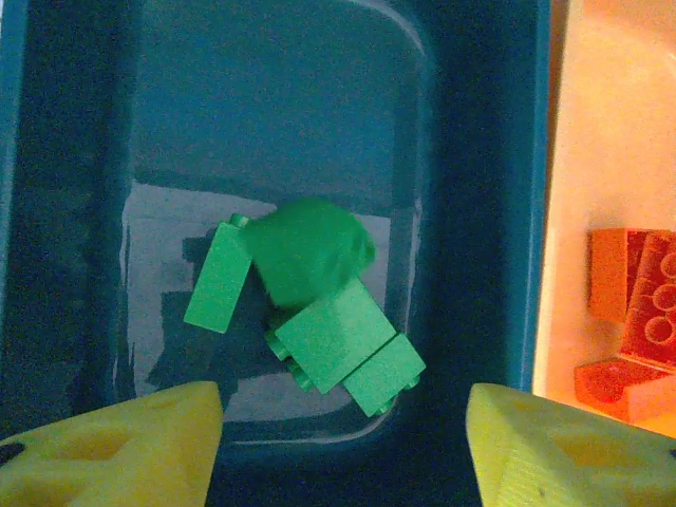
Suppose the red-orange lego @ <625, 390> stays put and the green brick @ <332, 335> is blown away from it. Would the green brick @ <332, 335> drift to the right in the photo? Answer: No.
Splitting the photo down the middle, which half would be wrong to throw away if the red-orange lego @ <625, 390> is needed, left or right? Answer: Right.
